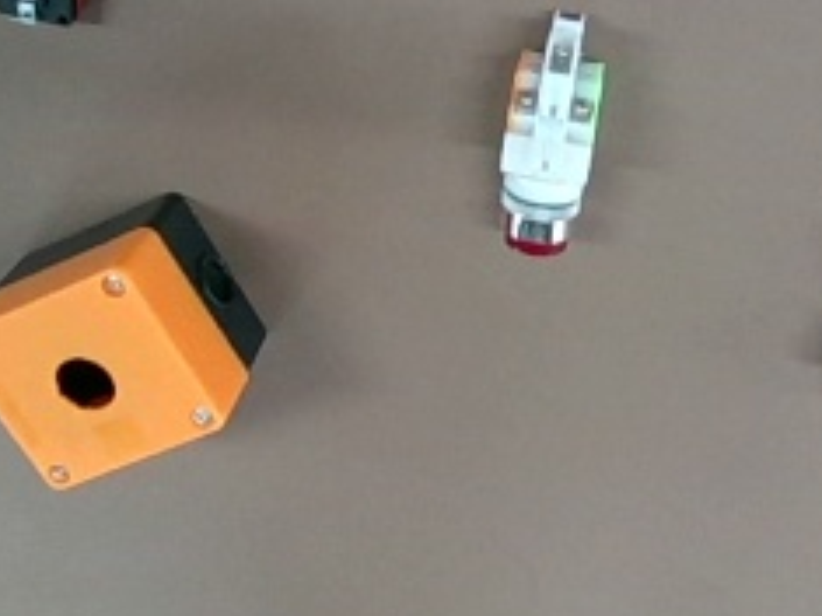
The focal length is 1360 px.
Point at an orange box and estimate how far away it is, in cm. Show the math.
Pixel: (106, 355)
Opposite edges: (0, 420), (228, 277)
Span in the image = √((228 - 0)² + (420 - 277)²) = 269 px
Real span ≈ 9.6 cm
Depth = focal length · real span / span in the image = 1360 · 9.6 / 269 = 48.5 cm
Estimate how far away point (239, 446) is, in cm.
56.8
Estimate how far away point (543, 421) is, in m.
0.552
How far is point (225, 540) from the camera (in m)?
0.592
